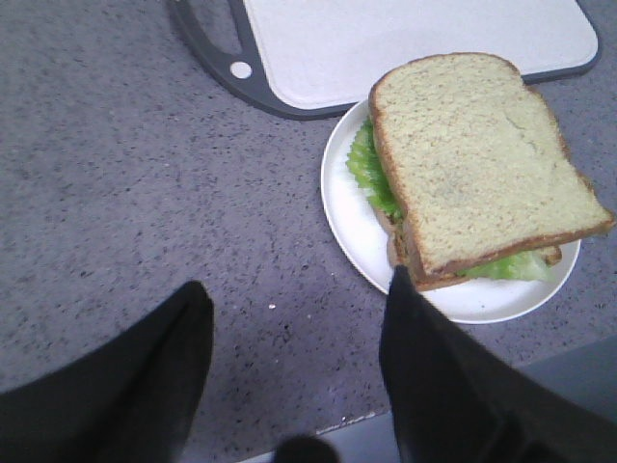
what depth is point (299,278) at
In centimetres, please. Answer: 30.6
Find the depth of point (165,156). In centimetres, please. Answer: 32.9
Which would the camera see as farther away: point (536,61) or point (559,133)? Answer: point (536,61)
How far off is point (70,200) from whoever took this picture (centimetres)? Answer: 30.8
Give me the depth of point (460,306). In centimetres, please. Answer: 30.6
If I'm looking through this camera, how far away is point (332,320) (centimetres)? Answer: 29.7
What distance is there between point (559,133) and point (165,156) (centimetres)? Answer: 25.5
